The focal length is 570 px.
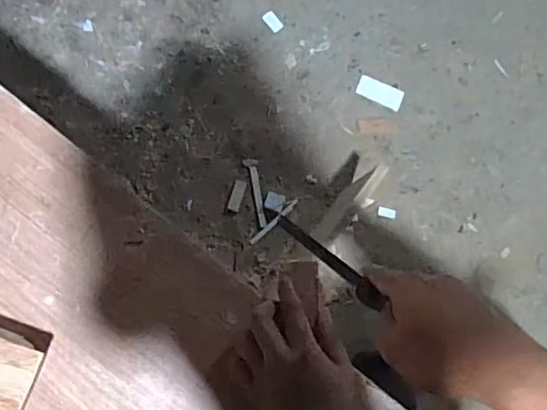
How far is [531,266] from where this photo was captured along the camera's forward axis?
1.32 meters

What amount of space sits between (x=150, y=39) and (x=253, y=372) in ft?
3.33

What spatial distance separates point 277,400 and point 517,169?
3.576ft

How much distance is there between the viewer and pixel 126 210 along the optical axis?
0.54m

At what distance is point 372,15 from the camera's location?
136.3 cm

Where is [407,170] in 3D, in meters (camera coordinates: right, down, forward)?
(0.316, -0.082, 1.329)

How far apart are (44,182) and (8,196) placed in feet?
0.12

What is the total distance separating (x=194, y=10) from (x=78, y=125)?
0.39 m

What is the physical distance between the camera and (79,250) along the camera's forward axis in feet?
1.79

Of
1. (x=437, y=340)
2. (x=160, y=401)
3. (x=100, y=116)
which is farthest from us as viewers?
(x=100, y=116)

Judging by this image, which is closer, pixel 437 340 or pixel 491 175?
pixel 437 340

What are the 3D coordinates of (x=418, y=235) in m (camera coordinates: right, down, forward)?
(0.337, 0.072, 1.317)

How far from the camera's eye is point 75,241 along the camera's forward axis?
1.800 feet

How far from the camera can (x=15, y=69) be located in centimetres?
127.6

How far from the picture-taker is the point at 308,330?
0.51 meters

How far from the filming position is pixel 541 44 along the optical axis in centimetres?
137.7

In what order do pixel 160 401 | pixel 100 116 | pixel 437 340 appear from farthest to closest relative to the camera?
pixel 100 116 > pixel 160 401 > pixel 437 340

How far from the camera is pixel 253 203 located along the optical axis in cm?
129.3

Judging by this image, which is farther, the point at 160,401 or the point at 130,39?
the point at 130,39

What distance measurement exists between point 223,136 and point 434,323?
101.3 cm

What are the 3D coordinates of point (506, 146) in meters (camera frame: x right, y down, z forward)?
(0.564, -0.141, 1.370)

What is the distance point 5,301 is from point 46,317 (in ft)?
0.13

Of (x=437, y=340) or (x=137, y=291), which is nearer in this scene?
(x=437, y=340)
